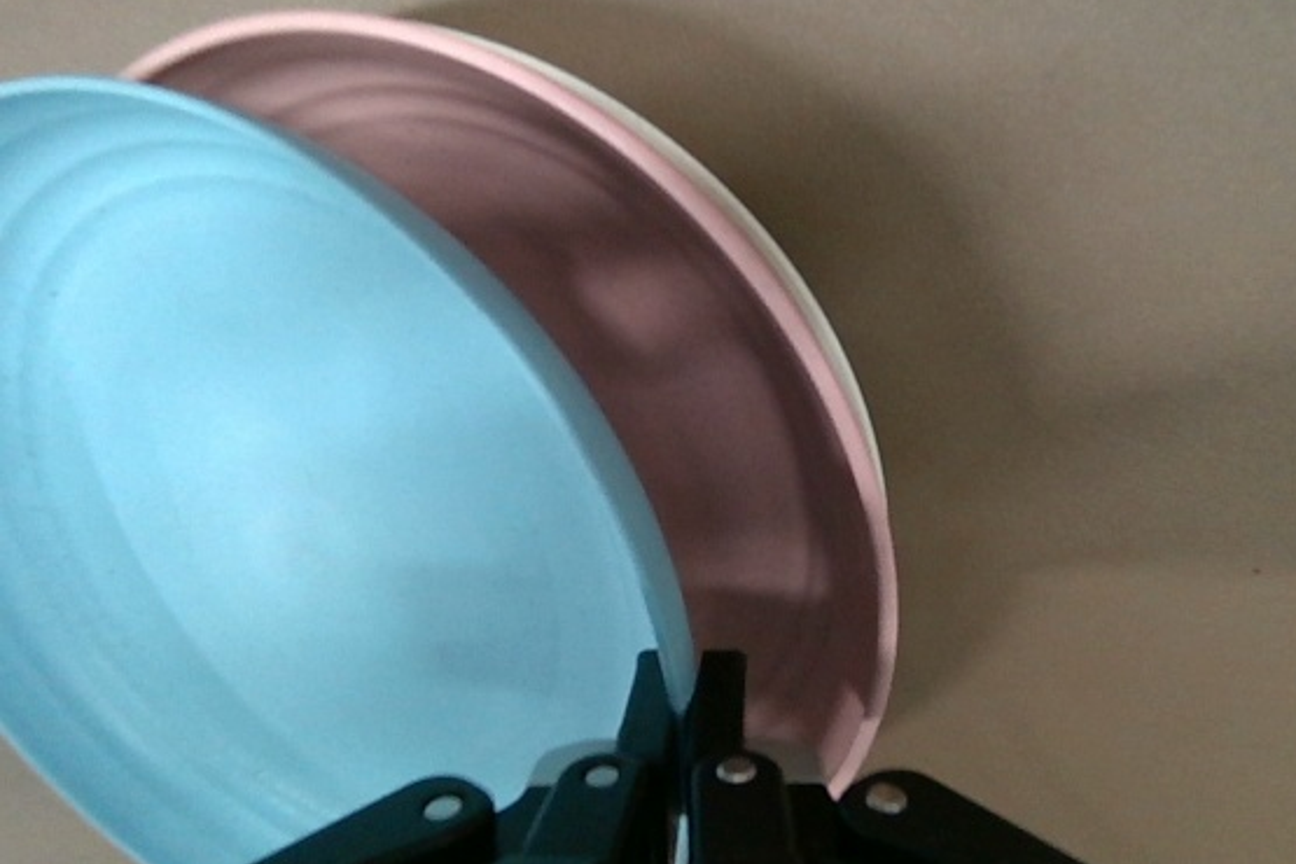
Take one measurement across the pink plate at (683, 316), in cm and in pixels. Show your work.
Actual size ≈ 14.8 cm
Edge pixels: (314, 12), (895, 630)
Apparent size = sqrt((895 - 314)^2 + (630 - 12)^2) = 848 px
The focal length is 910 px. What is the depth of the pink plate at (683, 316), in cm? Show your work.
Distance = focal length * actual size / apparent size = 910 * 14.8 / 848 = 15.9 cm
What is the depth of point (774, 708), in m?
0.18
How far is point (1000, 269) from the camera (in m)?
0.17
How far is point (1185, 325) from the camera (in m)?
0.17
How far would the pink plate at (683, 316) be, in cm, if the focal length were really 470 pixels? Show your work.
Distance = focal length * actual size / apparent size = 470 * 14.8 / 848 = 8.2 cm
